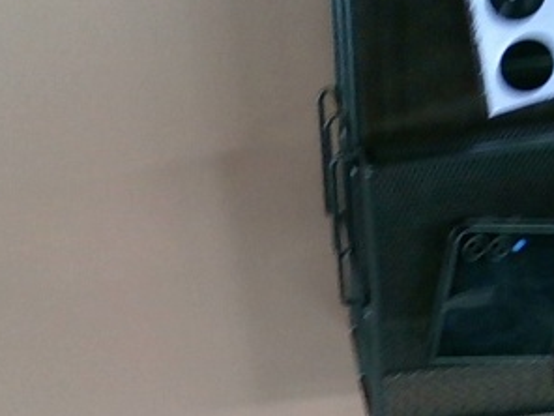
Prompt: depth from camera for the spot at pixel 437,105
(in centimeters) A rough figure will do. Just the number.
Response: 51

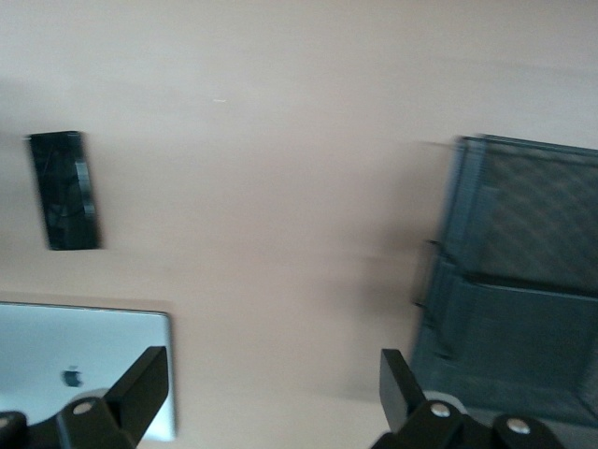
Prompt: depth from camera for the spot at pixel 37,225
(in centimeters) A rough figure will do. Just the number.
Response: 50

